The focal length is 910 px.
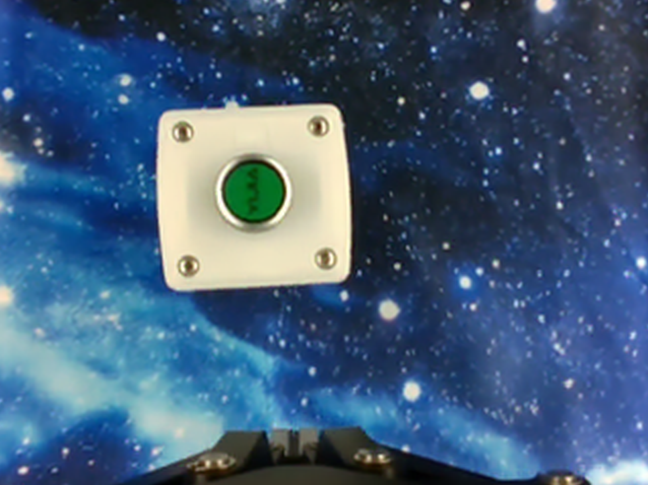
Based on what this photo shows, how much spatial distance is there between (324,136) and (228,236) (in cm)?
5.3

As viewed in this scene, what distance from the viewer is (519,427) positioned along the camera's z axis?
0.42m

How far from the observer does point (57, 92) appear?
0.41 metres

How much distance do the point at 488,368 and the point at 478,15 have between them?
16.5cm

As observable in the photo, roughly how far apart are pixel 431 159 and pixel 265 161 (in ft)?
0.38

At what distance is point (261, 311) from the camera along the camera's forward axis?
416 mm

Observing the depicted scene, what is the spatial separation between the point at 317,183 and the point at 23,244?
5.80 inches

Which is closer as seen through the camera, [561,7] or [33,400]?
[33,400]

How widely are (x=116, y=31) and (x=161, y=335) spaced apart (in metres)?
0.14

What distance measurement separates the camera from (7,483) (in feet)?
1.32

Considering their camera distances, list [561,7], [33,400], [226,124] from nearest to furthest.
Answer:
[226,124] → [33,400] → [561,7]

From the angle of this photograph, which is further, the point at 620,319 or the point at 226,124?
the point at 620,319

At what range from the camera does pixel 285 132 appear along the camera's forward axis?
350mm

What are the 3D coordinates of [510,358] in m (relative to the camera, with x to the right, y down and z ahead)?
(0.085, 0.053, 0.423)

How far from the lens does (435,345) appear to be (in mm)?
421

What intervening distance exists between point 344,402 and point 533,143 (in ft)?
0.49

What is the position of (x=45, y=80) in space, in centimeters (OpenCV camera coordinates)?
(-12.7, -7.4, 41.5)

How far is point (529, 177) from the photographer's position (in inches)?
16.89

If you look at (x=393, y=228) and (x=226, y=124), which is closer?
(x=226, y=124)

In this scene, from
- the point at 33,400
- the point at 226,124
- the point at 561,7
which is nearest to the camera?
the point at 226,124

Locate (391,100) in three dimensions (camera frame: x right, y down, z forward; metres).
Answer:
(0.031, -0.066, 0.427)

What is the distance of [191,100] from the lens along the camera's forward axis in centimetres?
41.9

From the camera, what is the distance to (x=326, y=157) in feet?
1.15
